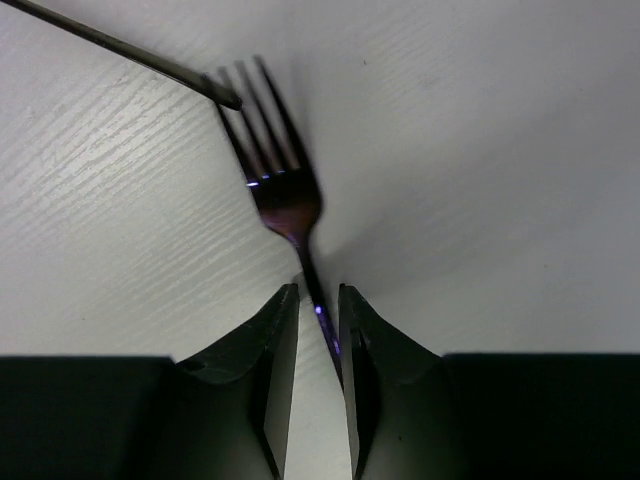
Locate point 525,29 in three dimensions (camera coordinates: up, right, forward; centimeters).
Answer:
(6.4, 6.4, 12.0)

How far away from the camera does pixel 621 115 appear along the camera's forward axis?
0.127 metres

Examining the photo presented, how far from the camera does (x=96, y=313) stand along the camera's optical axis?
0.513ft

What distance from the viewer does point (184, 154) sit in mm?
134

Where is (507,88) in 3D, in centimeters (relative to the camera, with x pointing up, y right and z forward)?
(4.8, 6.1, 12.5)

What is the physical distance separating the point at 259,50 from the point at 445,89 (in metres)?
0.060

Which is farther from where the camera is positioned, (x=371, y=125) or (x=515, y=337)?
(x=515, y=337)

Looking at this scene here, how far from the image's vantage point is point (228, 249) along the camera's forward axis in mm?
146

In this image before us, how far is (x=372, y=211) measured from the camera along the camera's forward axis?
14.0 cm

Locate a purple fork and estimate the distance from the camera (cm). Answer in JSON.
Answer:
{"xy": [284, 195], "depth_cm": 13.8}

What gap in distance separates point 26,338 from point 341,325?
13.5 cm

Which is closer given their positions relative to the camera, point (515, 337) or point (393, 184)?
point (393, 184)

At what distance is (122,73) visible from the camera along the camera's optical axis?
0.126m

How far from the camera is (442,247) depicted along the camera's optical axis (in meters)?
0.144

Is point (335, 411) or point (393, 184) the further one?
point (335, 411)

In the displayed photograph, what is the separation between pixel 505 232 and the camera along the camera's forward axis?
0.142m

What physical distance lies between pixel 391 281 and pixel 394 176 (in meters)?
0.040

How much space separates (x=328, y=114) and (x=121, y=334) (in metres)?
0.119
